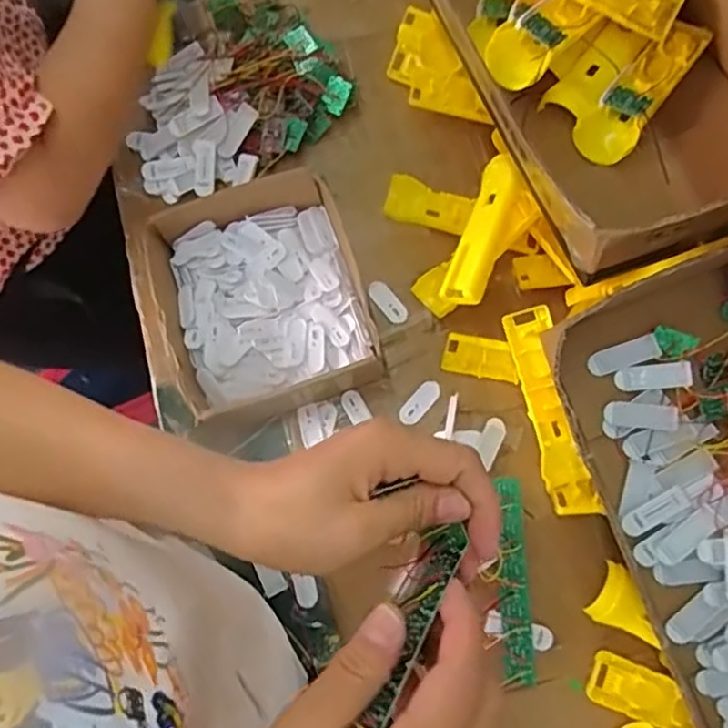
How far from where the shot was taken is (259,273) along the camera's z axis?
2.146 ft

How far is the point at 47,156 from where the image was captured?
1.791ft

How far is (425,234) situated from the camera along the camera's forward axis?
66.9 centimetres

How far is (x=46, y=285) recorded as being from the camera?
0.726 metres

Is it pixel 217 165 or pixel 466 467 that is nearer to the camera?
pixel 466 467

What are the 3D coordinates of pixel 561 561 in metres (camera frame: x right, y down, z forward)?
(0.181, 0.180, 0.601)

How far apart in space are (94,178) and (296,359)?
0.241m

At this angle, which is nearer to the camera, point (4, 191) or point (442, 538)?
point (442, 538)

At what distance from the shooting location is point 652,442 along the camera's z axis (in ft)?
1.797

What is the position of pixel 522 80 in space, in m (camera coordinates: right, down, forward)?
(0.133, -0.237, 0.549)

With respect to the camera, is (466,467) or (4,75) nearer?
(466,467)

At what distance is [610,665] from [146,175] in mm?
654

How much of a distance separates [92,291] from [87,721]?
1.970ft

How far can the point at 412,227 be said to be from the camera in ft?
2.207

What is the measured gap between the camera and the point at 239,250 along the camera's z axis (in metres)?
0.659

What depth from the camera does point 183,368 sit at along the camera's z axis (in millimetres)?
603

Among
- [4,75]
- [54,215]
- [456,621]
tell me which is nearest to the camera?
[456,621]

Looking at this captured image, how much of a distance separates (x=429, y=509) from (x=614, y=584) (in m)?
0.335

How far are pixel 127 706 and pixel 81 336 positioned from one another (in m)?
0.579

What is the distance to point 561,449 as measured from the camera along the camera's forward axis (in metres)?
0.598

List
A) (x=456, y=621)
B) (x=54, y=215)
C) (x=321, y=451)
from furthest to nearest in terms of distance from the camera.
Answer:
(x=54, y=215) > (x=321, y=451) > (x=456, y=621)

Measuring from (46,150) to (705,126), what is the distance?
0.555 meters

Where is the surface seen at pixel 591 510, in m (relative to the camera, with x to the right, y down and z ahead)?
(0.203, 0.132, 0.589)
